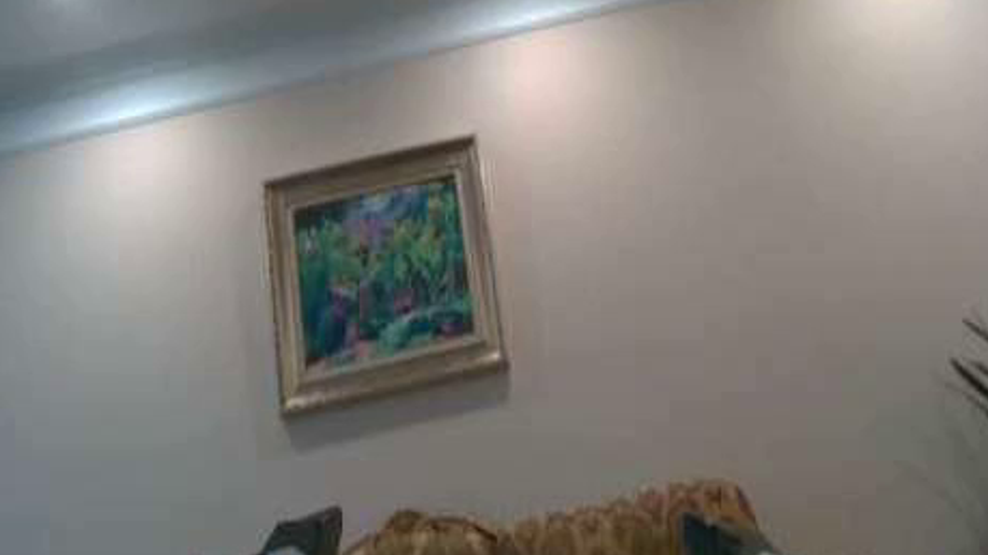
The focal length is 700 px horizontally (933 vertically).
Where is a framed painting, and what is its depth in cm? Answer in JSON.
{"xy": [386, 274], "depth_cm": 245.4}
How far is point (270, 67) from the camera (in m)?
2.632
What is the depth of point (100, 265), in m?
2.514
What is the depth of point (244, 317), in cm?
245.0
